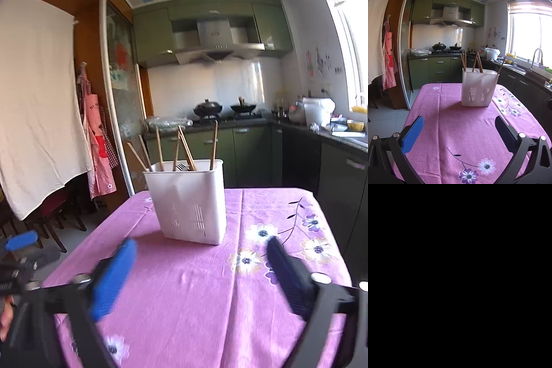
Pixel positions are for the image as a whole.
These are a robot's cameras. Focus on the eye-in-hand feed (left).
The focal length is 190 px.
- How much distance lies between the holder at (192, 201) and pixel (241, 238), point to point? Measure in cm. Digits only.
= 13.4
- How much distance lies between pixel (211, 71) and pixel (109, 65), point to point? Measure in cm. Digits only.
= 132.8
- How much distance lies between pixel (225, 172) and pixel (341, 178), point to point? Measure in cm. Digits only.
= 128.6
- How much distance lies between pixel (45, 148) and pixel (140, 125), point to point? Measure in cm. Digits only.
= 110.2
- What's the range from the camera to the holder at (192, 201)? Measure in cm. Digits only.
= 33.2
